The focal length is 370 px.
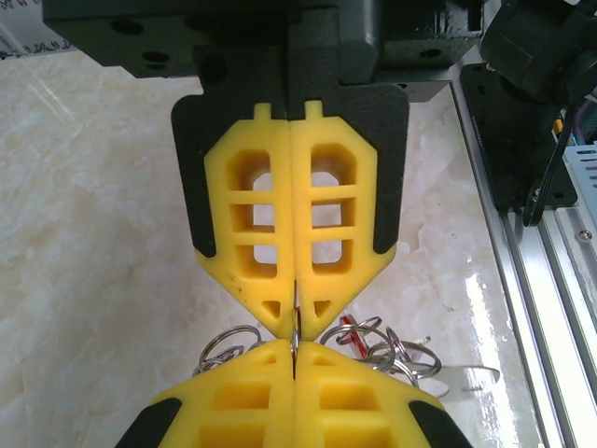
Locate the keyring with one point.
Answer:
(296, 332)

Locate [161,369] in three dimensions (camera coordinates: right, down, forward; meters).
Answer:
(-0.118, 0.128, 0.330)

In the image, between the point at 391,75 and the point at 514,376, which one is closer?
the point at 391,75

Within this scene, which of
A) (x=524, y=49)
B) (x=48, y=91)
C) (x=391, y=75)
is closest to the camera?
(x=391, y=75)

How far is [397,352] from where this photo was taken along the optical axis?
306 millimetres

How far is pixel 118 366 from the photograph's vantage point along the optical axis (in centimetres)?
33.7

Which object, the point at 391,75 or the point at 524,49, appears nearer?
the point at 391,75

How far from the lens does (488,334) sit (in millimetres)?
303

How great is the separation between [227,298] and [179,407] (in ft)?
0.974

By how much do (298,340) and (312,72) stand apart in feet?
0.225

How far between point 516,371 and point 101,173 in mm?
482

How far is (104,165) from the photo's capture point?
1.504 ft

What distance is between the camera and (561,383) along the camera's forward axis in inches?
11.02

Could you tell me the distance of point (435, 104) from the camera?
426mm

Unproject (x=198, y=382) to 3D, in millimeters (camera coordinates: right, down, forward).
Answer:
(-18, 30, 70)

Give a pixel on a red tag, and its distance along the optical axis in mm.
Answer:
(356, 342), 313 mm

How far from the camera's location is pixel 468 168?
0.379 meters

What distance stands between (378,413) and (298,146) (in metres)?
0.056

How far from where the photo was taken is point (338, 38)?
3.01 inches
